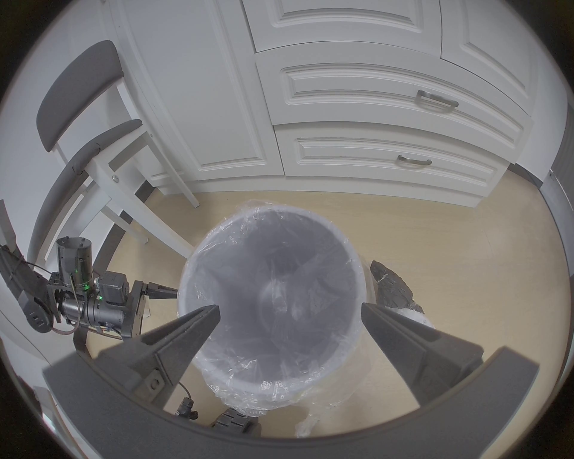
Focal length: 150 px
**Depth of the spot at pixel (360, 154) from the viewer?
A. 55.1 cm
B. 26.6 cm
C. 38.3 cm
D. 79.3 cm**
C

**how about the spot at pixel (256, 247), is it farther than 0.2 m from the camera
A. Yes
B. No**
A

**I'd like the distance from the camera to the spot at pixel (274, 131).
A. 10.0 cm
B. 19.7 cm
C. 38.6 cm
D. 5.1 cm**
C

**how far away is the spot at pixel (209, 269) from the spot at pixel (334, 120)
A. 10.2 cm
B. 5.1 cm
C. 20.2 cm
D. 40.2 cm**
D

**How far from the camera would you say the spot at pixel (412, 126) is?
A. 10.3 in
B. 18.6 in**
A

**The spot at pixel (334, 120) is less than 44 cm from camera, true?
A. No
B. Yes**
B

